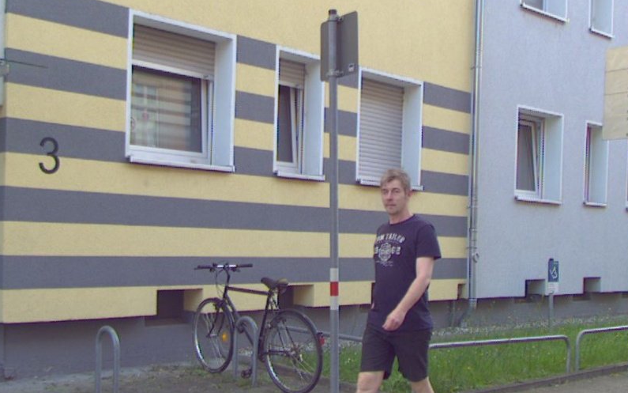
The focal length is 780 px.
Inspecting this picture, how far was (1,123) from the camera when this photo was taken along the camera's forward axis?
644 cm

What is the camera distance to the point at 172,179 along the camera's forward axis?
7.58 metres

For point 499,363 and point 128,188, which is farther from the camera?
point 499,363

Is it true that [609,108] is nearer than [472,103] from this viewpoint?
Yes

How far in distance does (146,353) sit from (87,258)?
47.7 inches

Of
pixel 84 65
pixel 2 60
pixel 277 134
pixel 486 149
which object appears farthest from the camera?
pixel 486 149

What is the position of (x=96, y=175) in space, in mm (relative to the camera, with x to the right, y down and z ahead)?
(-1975, -186, 6988)

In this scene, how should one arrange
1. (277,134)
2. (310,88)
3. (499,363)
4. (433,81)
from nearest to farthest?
(499,363)
(277,134)
(310,88)
(433,81)

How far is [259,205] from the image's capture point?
8.35 m

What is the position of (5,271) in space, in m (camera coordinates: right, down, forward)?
(-2.57, 0.60, 6.31)

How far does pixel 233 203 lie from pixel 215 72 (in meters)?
1.36

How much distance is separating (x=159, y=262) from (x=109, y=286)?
563 millimetres

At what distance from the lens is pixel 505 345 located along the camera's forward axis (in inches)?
354

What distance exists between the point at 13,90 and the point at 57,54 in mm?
520

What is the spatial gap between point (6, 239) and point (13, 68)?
1.37m

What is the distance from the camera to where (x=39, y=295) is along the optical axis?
257 inches

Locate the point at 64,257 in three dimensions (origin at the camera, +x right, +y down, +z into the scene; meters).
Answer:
(-2.19, 0.51, 6.69)

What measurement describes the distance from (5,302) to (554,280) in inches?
318

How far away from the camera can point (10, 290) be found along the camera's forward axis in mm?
6350

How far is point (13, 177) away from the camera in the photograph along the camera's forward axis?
251 inches

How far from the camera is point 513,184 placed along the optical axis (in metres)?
11.9

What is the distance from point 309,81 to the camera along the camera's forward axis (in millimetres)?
9244

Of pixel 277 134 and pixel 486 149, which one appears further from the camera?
pixel 486 149
